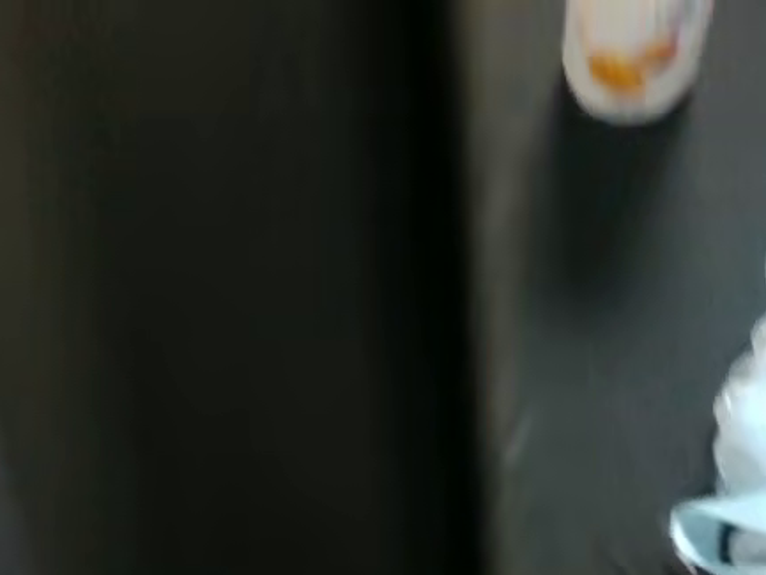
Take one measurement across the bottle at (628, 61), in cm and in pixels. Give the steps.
Physical size ≈ 4.9 cm
Edges: (563, 61), (699, 61)
Apparent size = 699 - 563 = 136 px
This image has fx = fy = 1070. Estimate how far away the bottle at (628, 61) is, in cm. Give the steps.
Depth = focal length · physical size / apparent size = 1070 · 4.9 / 136 = 38.6 cm
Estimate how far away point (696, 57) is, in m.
0.398
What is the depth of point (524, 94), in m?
0.427
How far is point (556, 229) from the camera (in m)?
0.412
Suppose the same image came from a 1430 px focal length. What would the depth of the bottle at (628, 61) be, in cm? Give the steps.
Depth = focal length · physical size / apparent size = 1430 · 4.9 / 136 = 51.5 cm
